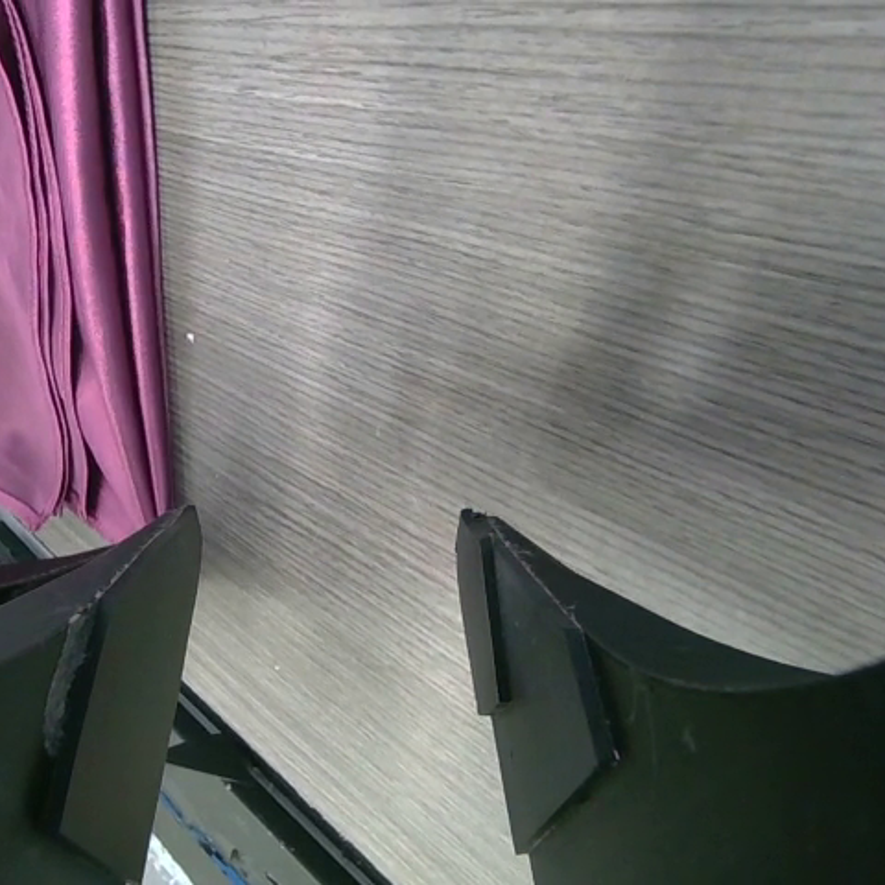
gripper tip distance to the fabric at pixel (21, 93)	204 mm.
